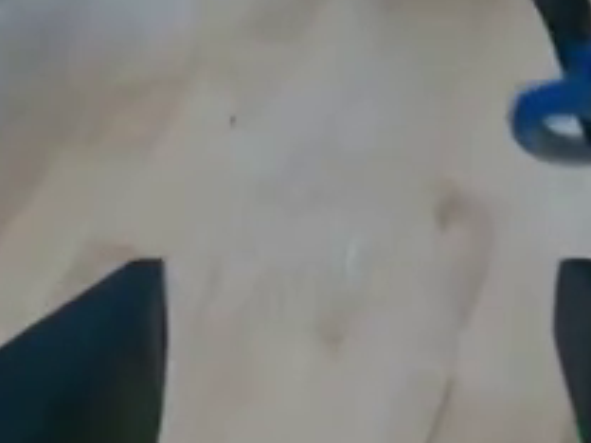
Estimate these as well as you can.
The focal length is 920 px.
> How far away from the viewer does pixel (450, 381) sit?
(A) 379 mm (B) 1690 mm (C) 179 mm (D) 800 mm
A
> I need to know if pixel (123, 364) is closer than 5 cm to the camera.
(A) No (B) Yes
A
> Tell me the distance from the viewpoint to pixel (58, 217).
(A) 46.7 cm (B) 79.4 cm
A
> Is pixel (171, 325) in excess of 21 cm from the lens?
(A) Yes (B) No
A
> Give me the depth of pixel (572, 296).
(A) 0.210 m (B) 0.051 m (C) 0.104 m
C
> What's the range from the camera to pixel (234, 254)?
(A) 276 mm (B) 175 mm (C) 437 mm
C
